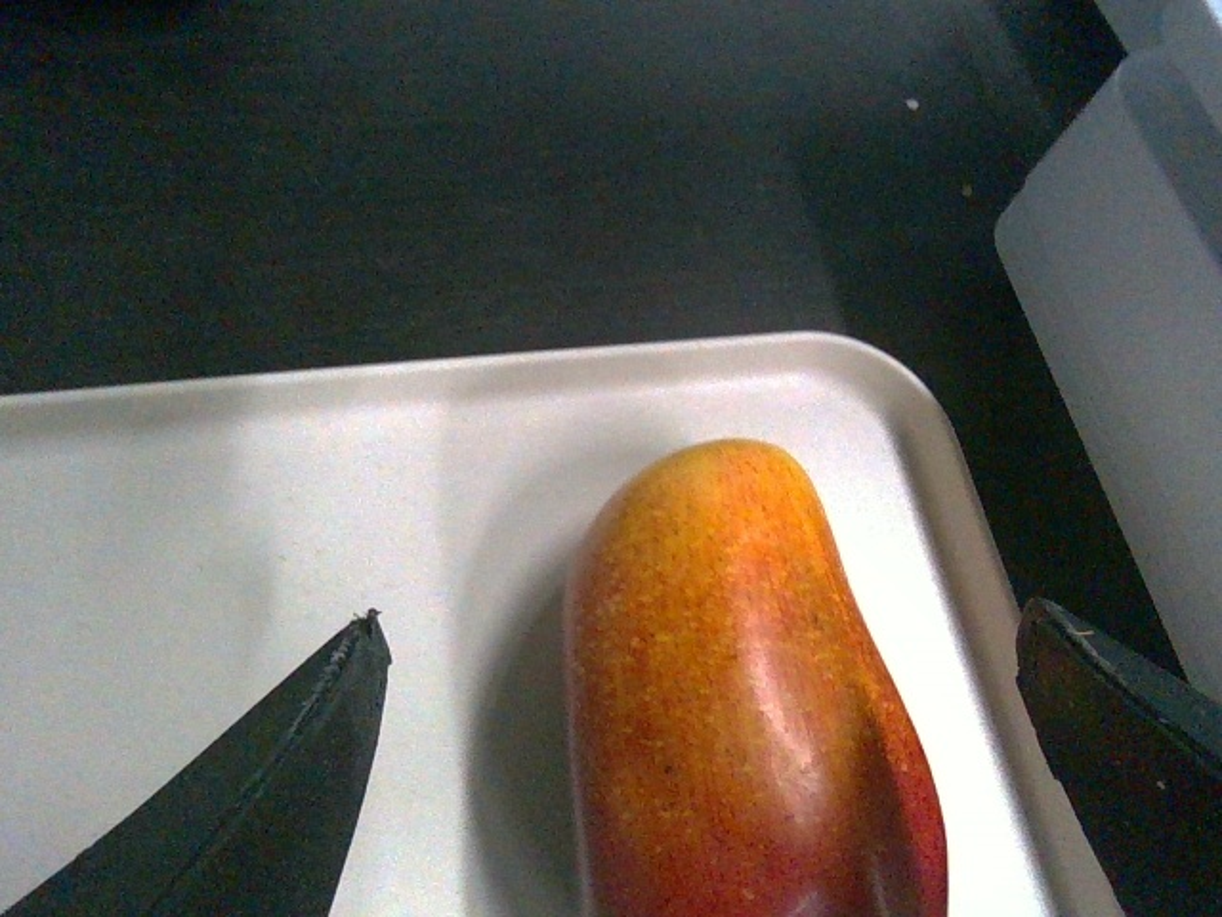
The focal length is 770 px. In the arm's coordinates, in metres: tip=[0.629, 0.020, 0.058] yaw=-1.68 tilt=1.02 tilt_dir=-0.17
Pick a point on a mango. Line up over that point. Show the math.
Mango: pixel (745, 690)
Spot straight below the gripper: (681, 678)
Error right in the picture ≈ 0.009 m
Error up in the picture ≈ -0.002 m
Picture right, in the arm's axes = (cos(yaw), sin(yaw)) = (cos(-1.68), sin(-1.68)) = (-0.109, -0.994)
Picture up, in the arm's axes = (-sin(yaw), cos(yaw)) = (0.994, -0.109)
Move = error right × picture right + error up × picture up = 0.009 × (-0.109, -0.994) + (-0.002) × (0.994, -0.109) = (-0.003, -0.009) m
Target = tip + move = (0.629, 0.020) + (-0.003, -0.009) = (0.626, 0.011) m
Length of the move = √((-0.003)² + (-0.009)²) = 0.009 m
Lined up already (within 0.02 m)? 0.009 < 0.02, so yes
